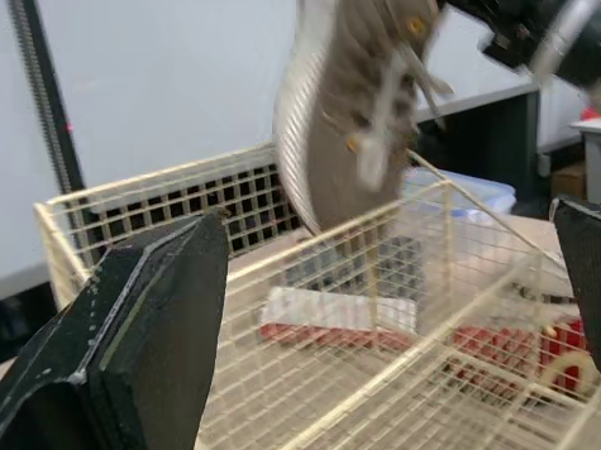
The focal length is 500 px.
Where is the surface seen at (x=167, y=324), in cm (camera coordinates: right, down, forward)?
(-1.8, 1.3, 7.0)

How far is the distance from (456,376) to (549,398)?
0.079 meters

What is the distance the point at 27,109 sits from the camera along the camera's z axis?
62.6 cm

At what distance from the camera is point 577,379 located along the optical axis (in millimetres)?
362

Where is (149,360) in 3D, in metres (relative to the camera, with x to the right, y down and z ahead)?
(-0.019, 0.017, 0.065)

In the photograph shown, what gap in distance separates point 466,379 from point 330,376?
4.71 inches

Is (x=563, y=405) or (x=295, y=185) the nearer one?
(x=295, y=185)

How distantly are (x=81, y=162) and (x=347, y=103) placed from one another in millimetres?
534

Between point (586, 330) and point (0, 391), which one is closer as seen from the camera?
point (0, 391)

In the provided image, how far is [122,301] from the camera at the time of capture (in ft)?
0.219

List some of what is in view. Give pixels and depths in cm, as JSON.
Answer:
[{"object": "large tan shoe", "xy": [354, 67], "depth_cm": 22.8}]

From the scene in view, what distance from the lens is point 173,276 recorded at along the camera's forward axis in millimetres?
74

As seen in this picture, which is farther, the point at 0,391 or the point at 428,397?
the point at 428,397

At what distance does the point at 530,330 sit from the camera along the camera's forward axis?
372 mm

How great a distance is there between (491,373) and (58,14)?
2.087 feet

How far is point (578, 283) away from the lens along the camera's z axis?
3.57 inches

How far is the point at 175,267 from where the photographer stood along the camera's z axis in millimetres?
74

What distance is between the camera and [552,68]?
24.1 centimetres
